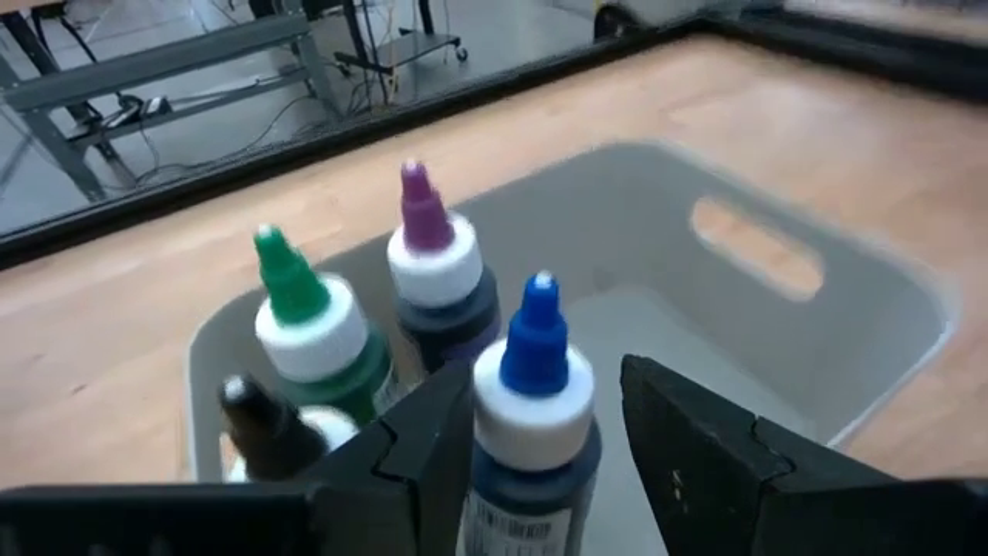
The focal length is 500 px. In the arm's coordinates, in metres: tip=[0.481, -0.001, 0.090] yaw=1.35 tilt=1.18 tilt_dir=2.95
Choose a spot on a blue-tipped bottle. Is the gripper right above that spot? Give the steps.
Blue-tipped bottle: at (536, 448)
Going straight down, the gripper lands at: (544, 370)
Error right in the image ≈ -0.003 m
Error up in the image ≈ -0.019 m
Image right, in the arm's axes = (cos(yaw), sin(yaw)) = (cos(1.35), sin(1.35)) = (0.219, 0.976)
Image up, in the arm's axes = (-sin(yaw), cos(yaw)) = (-0.976, 0.219)
Move = error right × image right + error up × image up = -0.003 × (0.219, 0.976) + (-0.019) × (-0.976, 0.219) = (0.018, -0.007) m
Goal = tip + move = (0.481, -0.001) + (0.018, -0.007) = (0.499, -0.008) m
Length of the move = √(0.018² + (-0.007)²) = 0.019 m
Lined up (within 0.02 m)? 0.019 < 0.02, so yes
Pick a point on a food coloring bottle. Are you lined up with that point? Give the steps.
Food coloring bottle: at (448, 309)
Going straight down, the gripper lands at: (544, 370)
Error right in the image ≈ -0.027 m
Error up in the image ≈ 0.039 m
Image right, in the arm's axes = (cos(yaw), sin(yaw)) = (cos(1.35), sin(1.35)) = (0.219, 0.976)
Image up, in the arm's axes = (-sin(yaw), cos(yaw)) = (-0.976, 0.219)
Move = error right × image right + error up × image up = -0.027 × (0.219, 0.976) + 0.039 × (-0.976, 0.219) = (-0.044, -0.018) m
Goal = tip + move = (0.481, -0.001) + (-0.044, -0.018) = (0.437, -0.019) m
Length of the move = √((-0.044)² + (-0.018)²) = 0.048 m
Lined up (within 0.02 m)? 0.048 ≥ 0.02, so no
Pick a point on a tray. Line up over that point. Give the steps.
Tray: at (808, 352)
Going straight down, the gripper lands at: (544, 370)
Error right in the image ≈ 0.098 m
Error up in the image ≈ 0.049 m
Image right, in the arm's axes = (cos(yaw), sin(yaw)) = (cos(1.35), sin(1.35)) = (0.219, 0.976)
Image up, in the arm's axes = (-sin(yaw), cos(yaw)) = (-0.976, 0.219)
Move = error right × image right + error up × image up = 0.098 × (0.219, 0.976) + 0.049 × (-0.976, 0.219) = (-0.026, 0.106) m
Goal = tip + move = (0.481, -0.001) + (-0.026, 0.106) = (0.455, 0.105) m
Length of the move = √((-0.026)² + 0.106²) = 0.109 m
Already lined up (within 0.02 m)? 0.109 ≥ 0.02, so no
